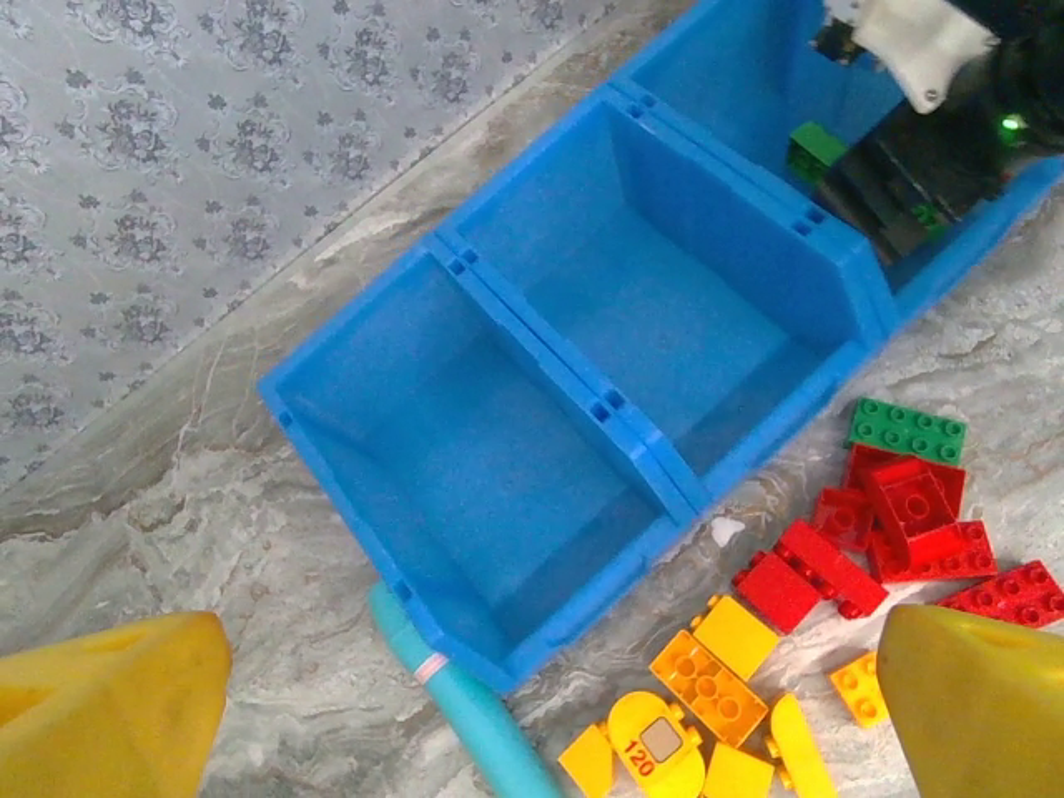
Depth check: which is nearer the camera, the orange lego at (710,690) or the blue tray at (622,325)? I'd say the orange lego.
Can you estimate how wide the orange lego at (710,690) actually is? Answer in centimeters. About 3.1cm.
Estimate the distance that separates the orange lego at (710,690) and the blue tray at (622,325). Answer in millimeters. Best guess: 253mm.
